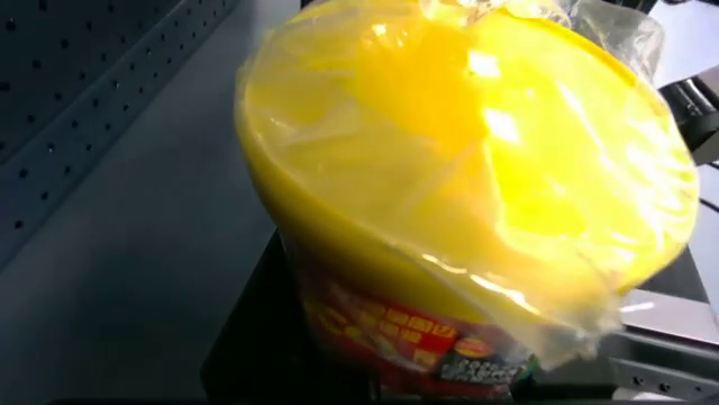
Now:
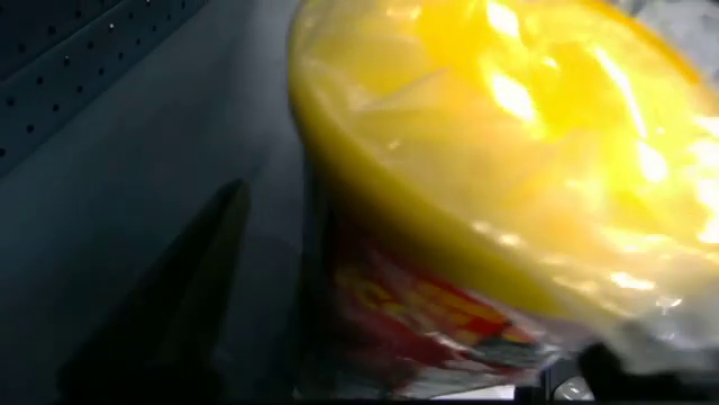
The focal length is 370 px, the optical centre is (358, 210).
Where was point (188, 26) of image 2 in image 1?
[188, 67]
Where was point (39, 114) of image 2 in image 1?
[52, 179]
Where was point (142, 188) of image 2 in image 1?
[159, 245]
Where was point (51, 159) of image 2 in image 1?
[66, 223]
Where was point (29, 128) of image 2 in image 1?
[43, 196]
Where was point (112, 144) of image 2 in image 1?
[126, 201]
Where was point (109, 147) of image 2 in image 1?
[123, 205]
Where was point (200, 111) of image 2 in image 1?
[209, 157]
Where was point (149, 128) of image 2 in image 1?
[161, 180]
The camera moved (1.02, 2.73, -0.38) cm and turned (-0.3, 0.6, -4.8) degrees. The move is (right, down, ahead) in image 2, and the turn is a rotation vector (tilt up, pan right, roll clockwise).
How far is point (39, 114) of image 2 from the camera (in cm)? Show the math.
Match in image 1: (52, 179)
Lens distortion: small
Corrected for the turn = (52, 179) rotated by (0.3, -0.6, 4.8) degrees = (49, 151)
Shift in y = 151 − 114 = 37 px
Pixels from centre = 151 − 210 = -59 px
Depth = (focal length × move down − pixels from centre × move ahead) / shift = (370 × 2.73 − (-59) × (-0.38)) / 37 = (1010.1 − 22.42) / 37 = 987.68 / 37 = 26.7 cm
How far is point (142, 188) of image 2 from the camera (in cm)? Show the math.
Match in image 1: (159, 245)
Lens distortion: small
Corrected for the turn = (159, 245) rotated by (0.3, -0.6, 4.8) degrees = (152, 226)
Shift in y = 226 − 188 = 38 px
Pixels from centre = 226 − 210 = 16 px
Depth = (focal length × move down − pixels from centre × move ahead) / shift = (370 × 2.73 − 16 × (-0.38)) / 38 = (1010.1 − (-6.08)) / 38 = 1016.18 / 38 = 26.7 cm
